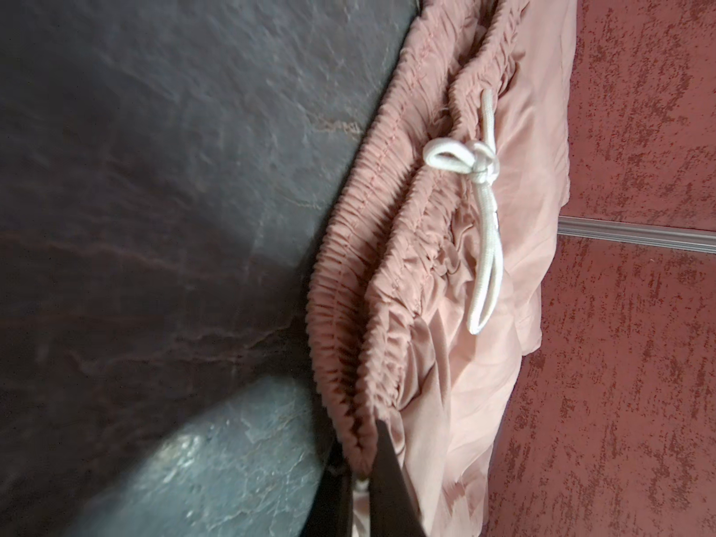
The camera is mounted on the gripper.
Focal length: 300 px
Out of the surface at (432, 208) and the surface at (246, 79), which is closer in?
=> The surface at (246, 79)
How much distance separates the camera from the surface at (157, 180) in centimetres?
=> 6.6 centimeters
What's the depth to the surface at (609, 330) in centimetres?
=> 68.7 centimeters
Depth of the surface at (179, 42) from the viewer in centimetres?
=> 6.4 centimeters
